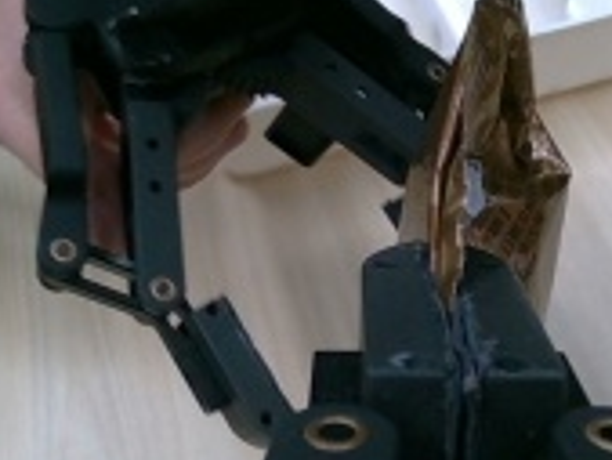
Question: How far does the camera sit from point (x=70, y=150), in millimetres?
Answer: ~180 millimeters

Question: how far away is point (x=193, y=114) from the camera in this shot
Measure in millimetres.
Answer: ~204 millimeters

Question: Determine the additional camera distance of point (x=226, y=146) over point (x=52, y=34). Measure in millimetres.
Answer: ~69 millimeters

Question: Point (x=95, y=74) or point (x=59, y=320): which one is farther away from the camera?
Answer: Point (x=59, y=320)

Question: What depth would a depth sensor at the camera report for point (x=114, y=418), in millimetres?
Answer: ~306 millimeters

Question: Q: distance between point (x=193, y=114) and point (x=114, y=418), in millimetres?
Answer: ~151 millimeters

